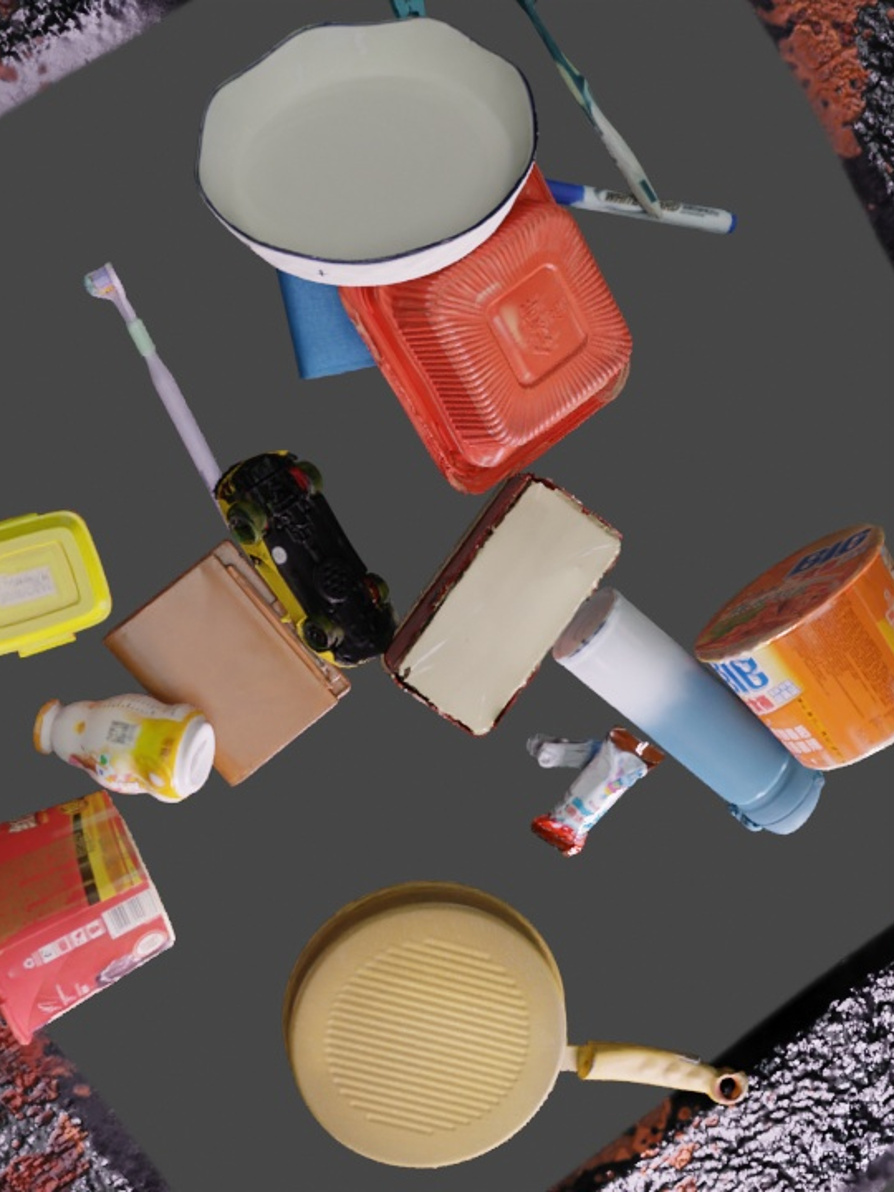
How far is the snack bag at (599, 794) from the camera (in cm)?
106.5
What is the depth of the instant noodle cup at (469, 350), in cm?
96.3
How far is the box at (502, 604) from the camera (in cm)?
101.2
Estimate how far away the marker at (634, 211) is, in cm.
102.8
